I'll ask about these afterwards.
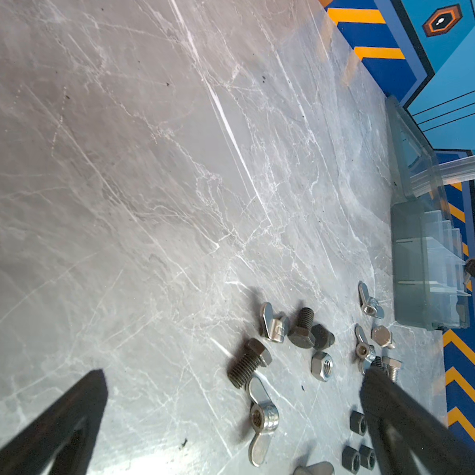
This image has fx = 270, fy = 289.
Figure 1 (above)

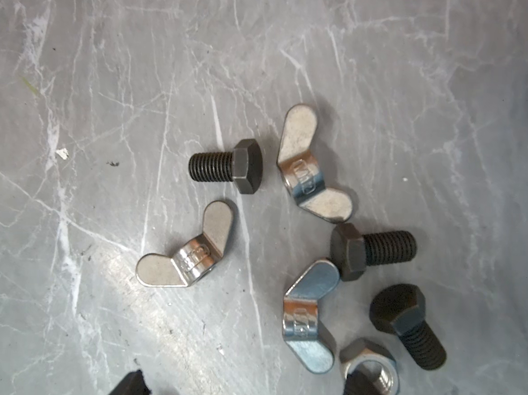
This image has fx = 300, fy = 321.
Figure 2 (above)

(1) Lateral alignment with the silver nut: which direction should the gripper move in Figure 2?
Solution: right
